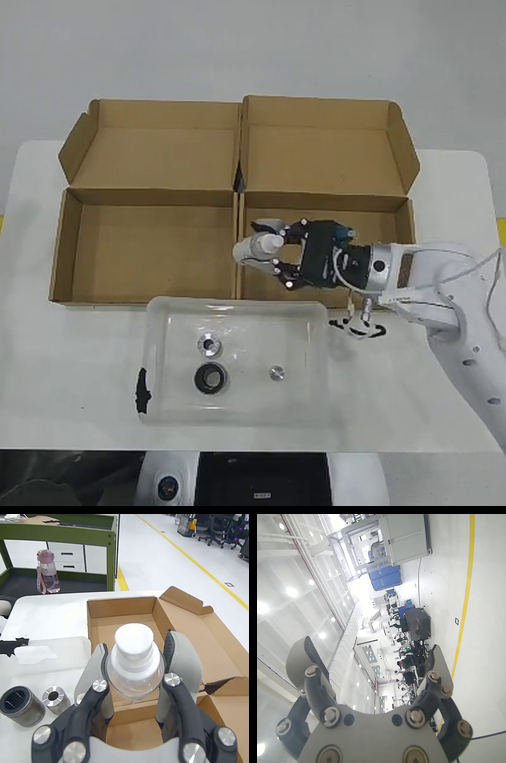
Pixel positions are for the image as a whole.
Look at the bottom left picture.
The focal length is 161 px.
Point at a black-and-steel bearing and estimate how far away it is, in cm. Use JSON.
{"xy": [20, 706], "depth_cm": 25.1}
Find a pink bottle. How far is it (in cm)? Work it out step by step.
Pixel: (46, 572)
Edges: (36, 573), (56, 570)
Span in pixels = √((56 - 36)² + (573 - 570)²) = 20 px
Real span ≈ 10.4 cm
Distance from the camera = focal length · real span / span in pixels = 161 · 10.4 / 20 = 83.7 cm
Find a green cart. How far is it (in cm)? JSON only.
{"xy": [27, 531], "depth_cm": 53.9}
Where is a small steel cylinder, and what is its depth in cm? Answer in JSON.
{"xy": [55, 700], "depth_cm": 28.3}
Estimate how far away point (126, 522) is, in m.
4.022
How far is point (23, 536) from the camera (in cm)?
55.1
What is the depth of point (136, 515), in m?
4.743
